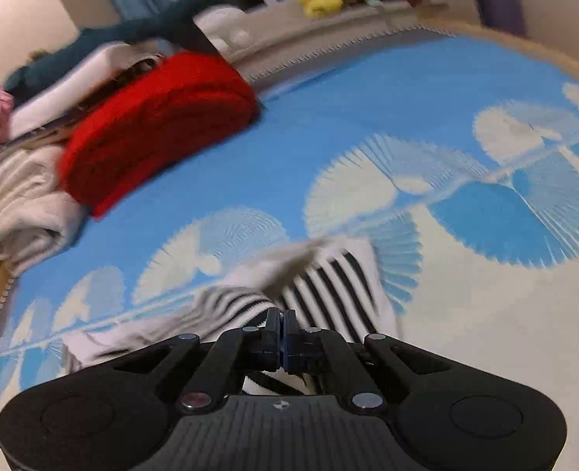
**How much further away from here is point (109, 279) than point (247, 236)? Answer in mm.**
Roughly 78 mm

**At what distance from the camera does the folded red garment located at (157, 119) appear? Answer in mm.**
Roughly 603 mm

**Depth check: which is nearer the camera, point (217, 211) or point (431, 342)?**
Point (431, 342)

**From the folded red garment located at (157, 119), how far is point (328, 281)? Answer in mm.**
Roughly 574 mm

